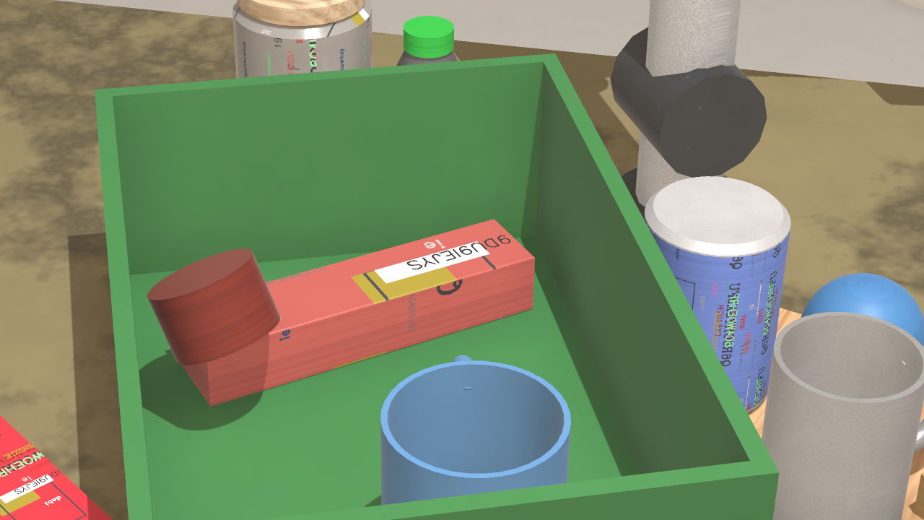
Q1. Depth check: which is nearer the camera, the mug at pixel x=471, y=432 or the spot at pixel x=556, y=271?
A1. mug at pixel x=471, y=432

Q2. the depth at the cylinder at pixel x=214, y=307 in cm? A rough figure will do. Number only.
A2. 91

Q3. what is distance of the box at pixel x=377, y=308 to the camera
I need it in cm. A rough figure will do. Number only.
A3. 100

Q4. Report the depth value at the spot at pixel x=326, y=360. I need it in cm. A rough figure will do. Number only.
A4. 100

